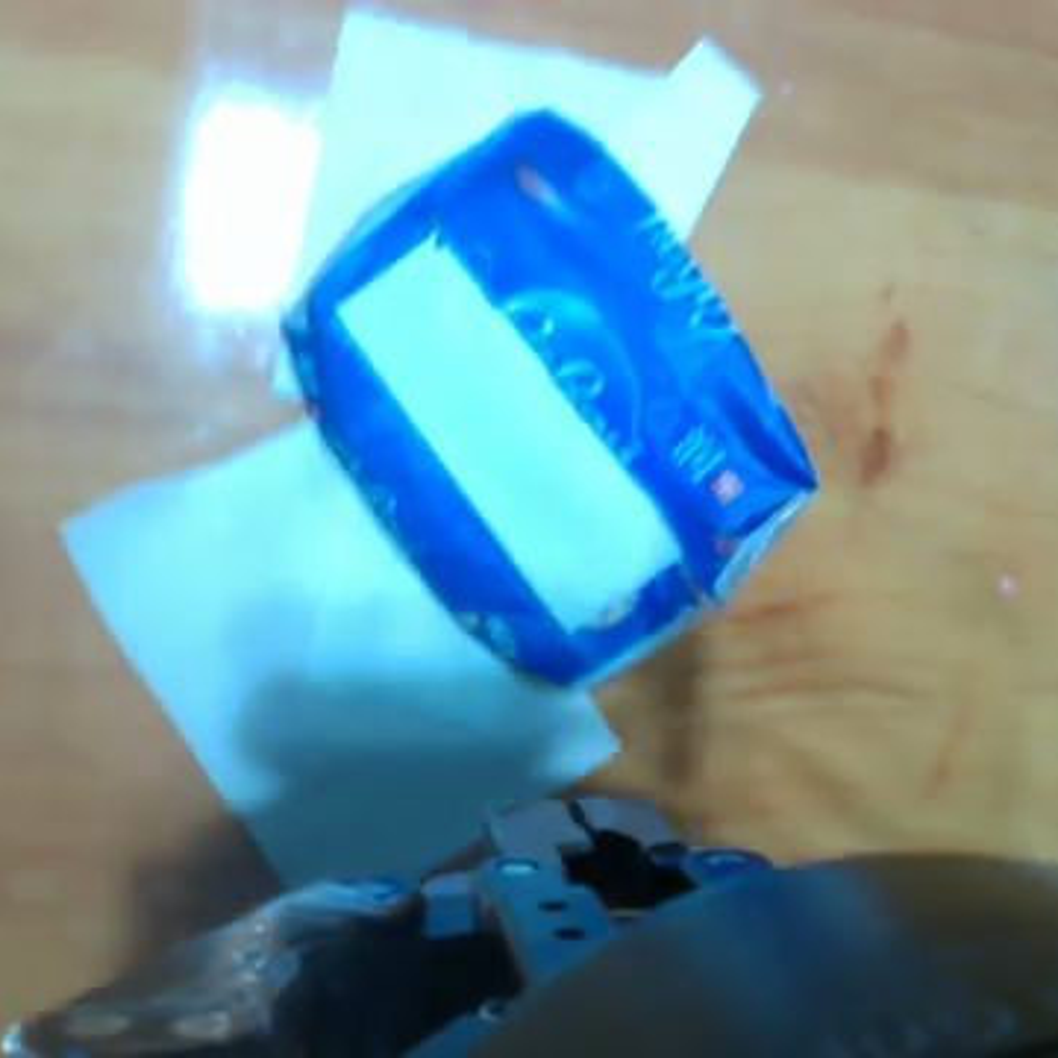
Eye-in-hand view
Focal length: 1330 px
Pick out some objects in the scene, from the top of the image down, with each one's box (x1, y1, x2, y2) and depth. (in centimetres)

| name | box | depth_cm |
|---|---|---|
| white paper sheet | [291, 9, 758, 297] | 41.0 |
| blue tissue packet | [285, 112, 817, 685] | 37.6 |
| white paper sheet | [65, 423, 617, 885] | 42.7 |

